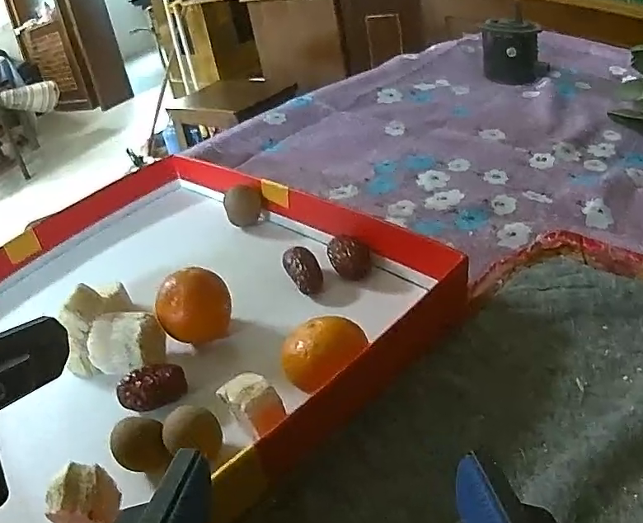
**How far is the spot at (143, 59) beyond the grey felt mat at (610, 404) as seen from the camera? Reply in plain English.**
12.5 ft.

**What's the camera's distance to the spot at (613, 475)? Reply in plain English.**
Estimated at 0.5 ft.

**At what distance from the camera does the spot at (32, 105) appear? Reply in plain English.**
It's about 8.7 ft away.

